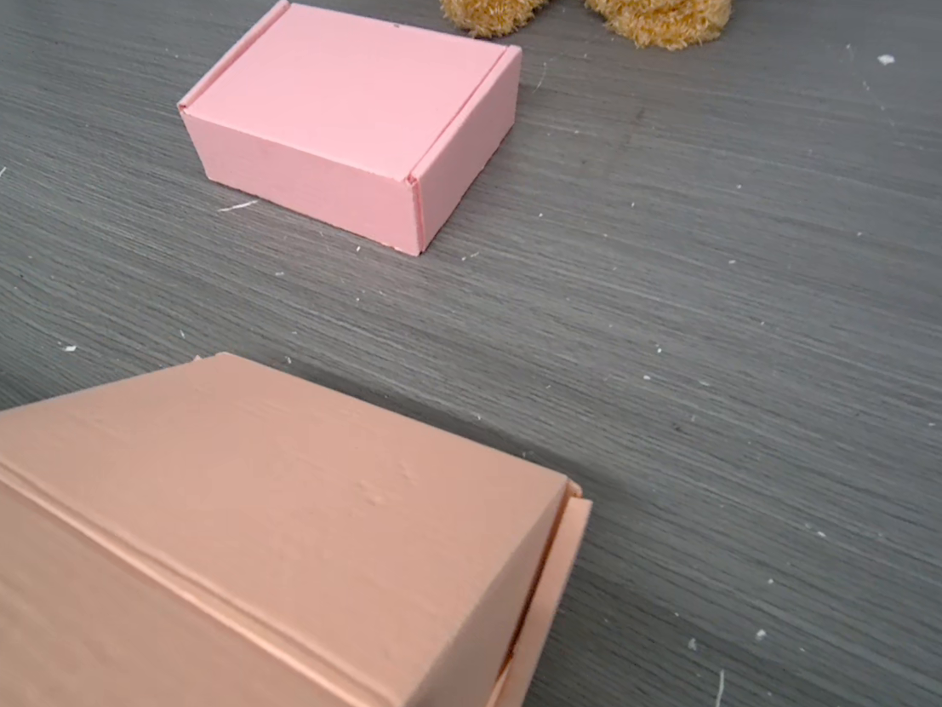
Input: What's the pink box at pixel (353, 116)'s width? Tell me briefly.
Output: About 10.9cm, judging by the image.
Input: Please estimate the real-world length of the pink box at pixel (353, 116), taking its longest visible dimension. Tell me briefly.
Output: Around 16.1cm, longest side.
